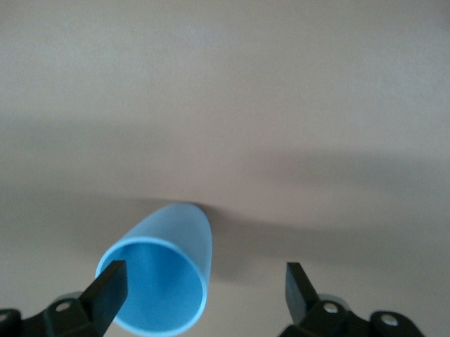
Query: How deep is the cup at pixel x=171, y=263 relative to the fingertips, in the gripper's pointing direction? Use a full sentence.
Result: The axial distance from the jaws to the cup at pixel x=171, y=263 is 9.5cm.
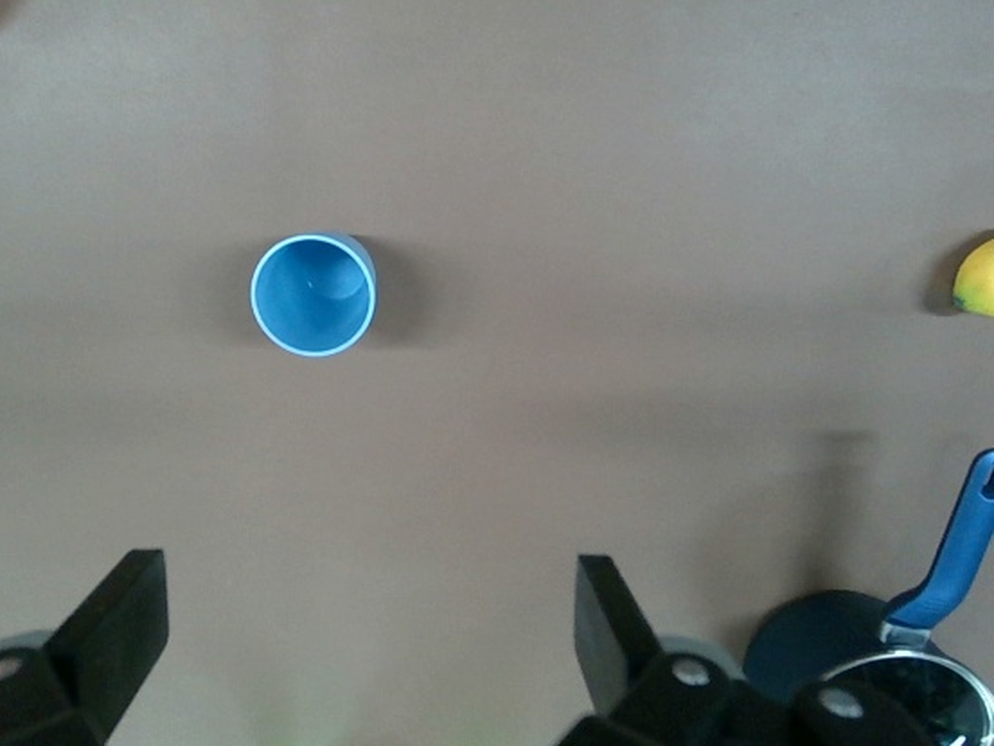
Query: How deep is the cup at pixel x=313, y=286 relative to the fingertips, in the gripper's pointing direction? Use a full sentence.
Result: The axial distance from the jaws to the cup at pixel x=313, y=286 is 38.4cm.
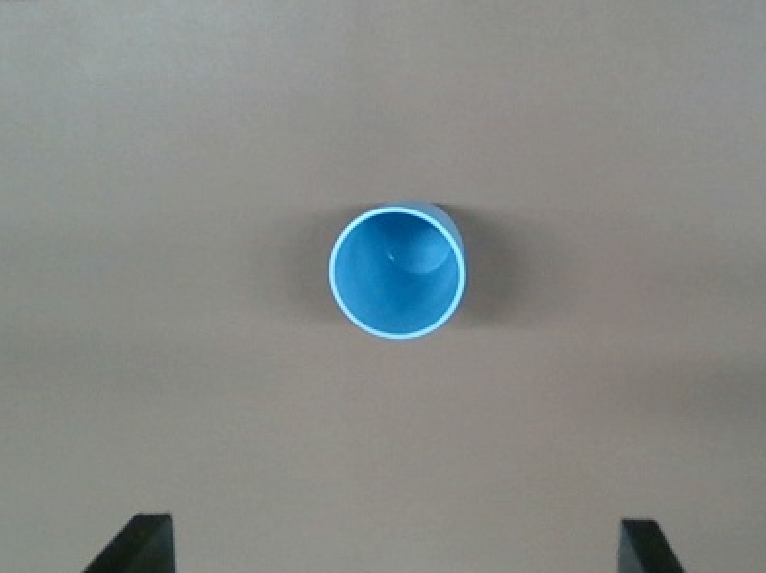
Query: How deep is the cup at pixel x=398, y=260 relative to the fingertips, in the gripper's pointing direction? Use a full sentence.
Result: The axial distance from the jaws to the cup at pixel x=398, y=260 is 38.0cm.
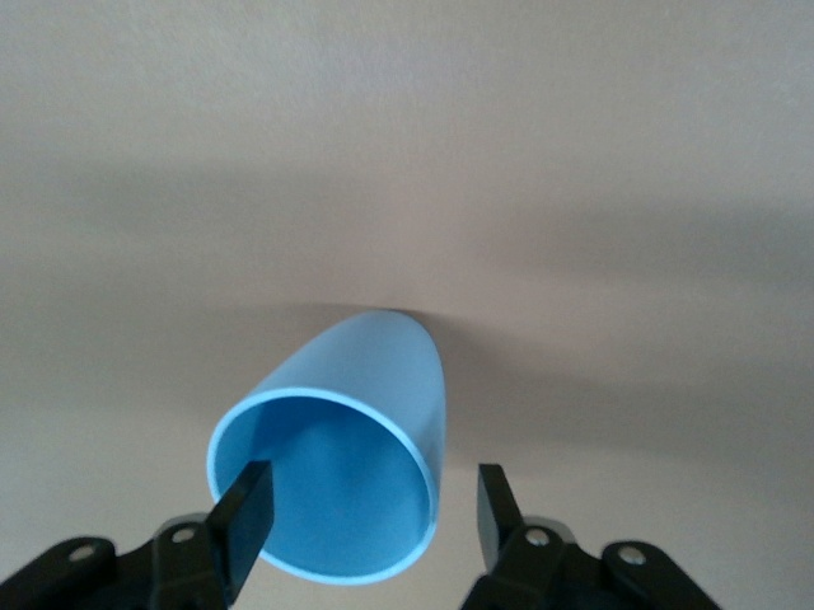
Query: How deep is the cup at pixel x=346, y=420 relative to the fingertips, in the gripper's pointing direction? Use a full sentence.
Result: The axial distance from the jaws to the cup at pixel x=346, y=420 is 5.4cm.
